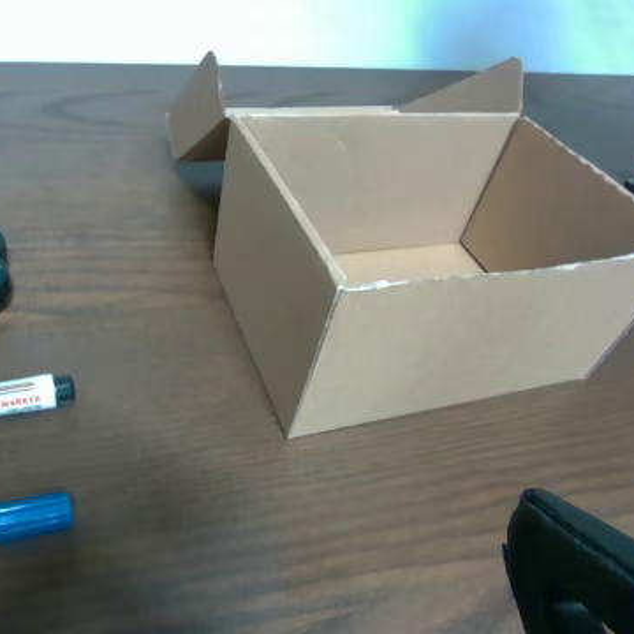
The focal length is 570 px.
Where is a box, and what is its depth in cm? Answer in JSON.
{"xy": [441, 261], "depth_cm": 39.9}
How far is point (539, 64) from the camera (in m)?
0.72
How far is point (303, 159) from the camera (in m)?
0.33
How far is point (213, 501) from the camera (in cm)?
24.7
